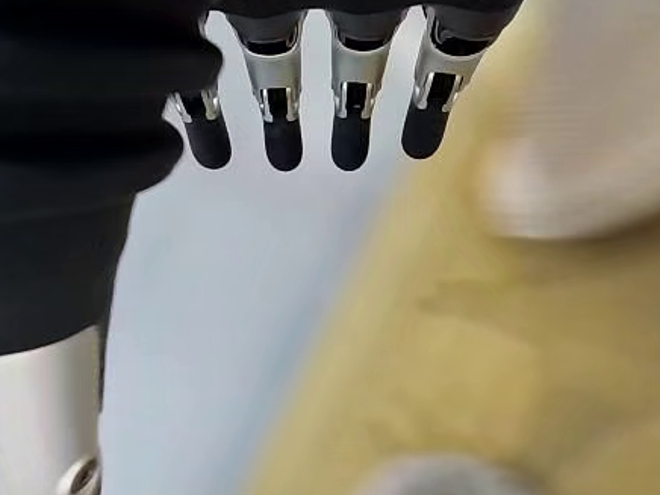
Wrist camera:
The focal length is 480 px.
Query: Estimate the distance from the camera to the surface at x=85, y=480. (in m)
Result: 0.073 m
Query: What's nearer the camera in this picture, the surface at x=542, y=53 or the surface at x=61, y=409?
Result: the surface at x=61, y=409
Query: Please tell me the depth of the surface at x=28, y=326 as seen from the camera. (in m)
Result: 0.056 m
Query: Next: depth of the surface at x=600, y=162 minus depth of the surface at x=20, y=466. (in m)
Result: 0.109 m
